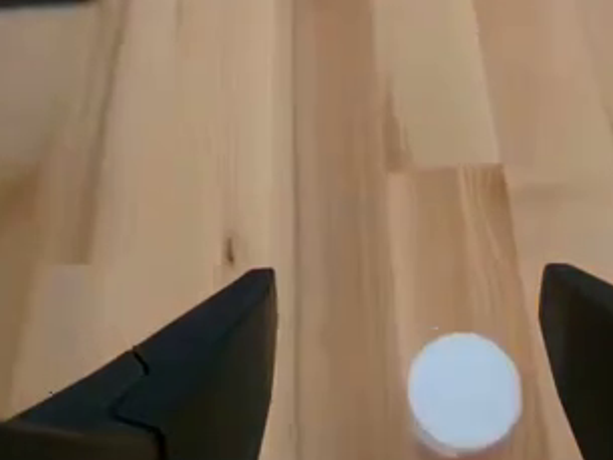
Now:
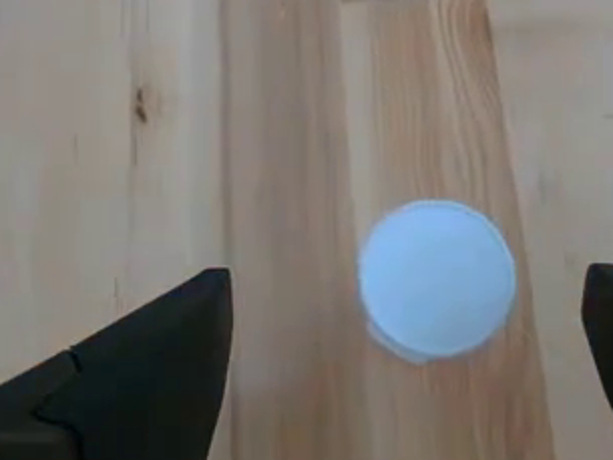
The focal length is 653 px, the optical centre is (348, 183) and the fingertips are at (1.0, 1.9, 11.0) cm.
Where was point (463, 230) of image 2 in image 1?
[484, 357]
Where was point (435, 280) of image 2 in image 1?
[461, 393]
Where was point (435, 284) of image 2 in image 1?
[461, 396]
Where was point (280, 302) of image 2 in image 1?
[340, 414]
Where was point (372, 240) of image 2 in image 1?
[413, 367]
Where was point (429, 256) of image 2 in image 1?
[456, 375]
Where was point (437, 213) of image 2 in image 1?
[464, 344]
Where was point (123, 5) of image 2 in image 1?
[218, 172]
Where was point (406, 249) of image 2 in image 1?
[441, 371]
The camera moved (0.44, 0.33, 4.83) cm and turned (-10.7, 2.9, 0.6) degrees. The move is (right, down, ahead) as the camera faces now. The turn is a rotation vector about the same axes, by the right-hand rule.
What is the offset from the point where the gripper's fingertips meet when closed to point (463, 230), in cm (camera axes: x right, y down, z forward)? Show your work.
In image 1: (484, 357)
Lens distortion: small
Corrected for the turn = (484, 357) rotated by (10.7, -2.9, -0.6) degrees = (447, 229)
Parallax in x = 447 - 463 = -16 px
Pixels from centre = 447 - 348 = 99 px
Depth = (focal length × move right - pixels from centre × move ahead) / parallax = (653 × 0.44 - 99 × 4.83) / (-16) = (287.32 - 478.17) / (-16) = -190.85 / (-16) = 11.9 cm
Right of the camera = (x - centre x) × depth / focal length = (463 - 348) × 11.9 / 653 = 2.1 cm
Down from the camera = (y - centre y) × depth / focal length = (230 - 183) × 11.9 / 653 = 0.9 cm
From the fingertips = (right, down, depth) - fingertips = (2.1, 0.9, 11.9) - (1.0, 1.9, 11.0) = (1.1, -1.0, 0.9) cm
Between the fingers? maybe
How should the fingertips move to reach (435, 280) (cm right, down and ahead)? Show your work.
In image 1: (461, 393)
Lens distortion: small
Corrected for the turn = (461, 393) rotated by (10.7, -2.9, -0.6) degrees = (425, 263)
Parallax in y = 263 - 280 = -17 px
Pixels from centre = 263 - 183 = 80 px
Depth = (focal length × move down - pixels from centre × move ahead) / parallax = (653 × 0.33 - 80 × 4.83) / (-17) = (215.49 - 386.4) / (-17) = -170.91 / (-17) = 10.1 cm
Right of the camera = (x - centre x) × depth / focal length = (435 - 348) × 10.1 / 653 = 1.3 cm
Down from the camera = (y - centre y) × depth / focal length = (280 - 183) × 10.1 / 653 = 1.5 cm
From the fingertips = (right, down, depth) - fingertips = (1.3, 1.5, 10.1) - (1.0, 1.9, 11.0) = (0.3, -0.4, -0.9) cm
Between the fingers? yes
